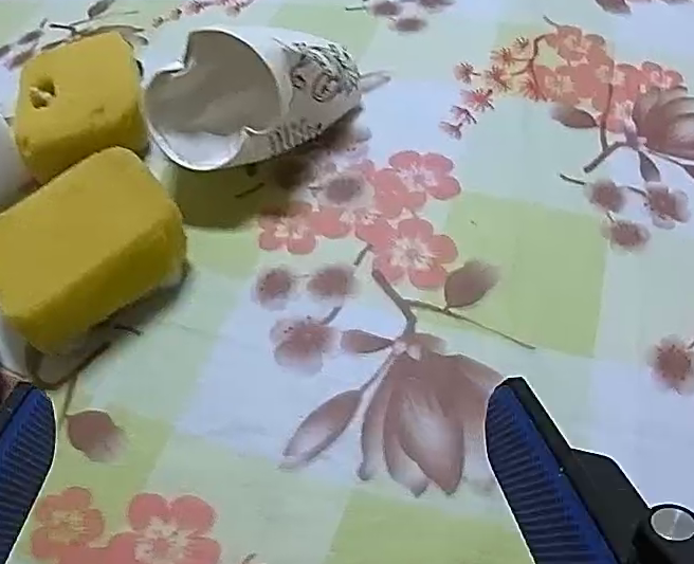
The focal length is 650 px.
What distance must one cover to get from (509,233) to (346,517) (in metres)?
0.108

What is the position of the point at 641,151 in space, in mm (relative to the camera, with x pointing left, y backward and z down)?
(-116, -232, -48)

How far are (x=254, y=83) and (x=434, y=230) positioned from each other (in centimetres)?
7.8

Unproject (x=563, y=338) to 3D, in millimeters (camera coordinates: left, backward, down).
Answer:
(-66, -192, 18)

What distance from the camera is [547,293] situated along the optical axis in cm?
20.1

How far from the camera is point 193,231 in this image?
0.231 metres

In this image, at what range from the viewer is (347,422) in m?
0.184

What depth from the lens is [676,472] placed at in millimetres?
163

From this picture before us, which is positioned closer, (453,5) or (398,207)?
(398,207)

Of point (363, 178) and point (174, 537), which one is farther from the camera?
point (363, 178)

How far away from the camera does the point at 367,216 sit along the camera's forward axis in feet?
0.743

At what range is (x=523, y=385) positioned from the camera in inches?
4.57

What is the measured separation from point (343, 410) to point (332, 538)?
0.038m

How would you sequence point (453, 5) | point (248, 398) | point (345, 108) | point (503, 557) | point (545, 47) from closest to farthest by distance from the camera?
point (503, 557), point (248, 398), point (345, 108), point (545, 47), point (453, 5)

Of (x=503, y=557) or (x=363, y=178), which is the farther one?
(x=363, y=178)

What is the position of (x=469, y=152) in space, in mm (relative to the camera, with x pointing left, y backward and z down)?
(-47, -240, -48)

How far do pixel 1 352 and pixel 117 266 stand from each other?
0.202ft

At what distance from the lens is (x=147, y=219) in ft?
0.644

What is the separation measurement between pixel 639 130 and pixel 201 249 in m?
0.177

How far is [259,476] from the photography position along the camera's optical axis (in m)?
0.176

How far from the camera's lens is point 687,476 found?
16.2cm

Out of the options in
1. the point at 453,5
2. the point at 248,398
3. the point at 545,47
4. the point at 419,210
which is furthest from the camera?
the point at 453,5

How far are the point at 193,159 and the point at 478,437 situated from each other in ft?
0.436
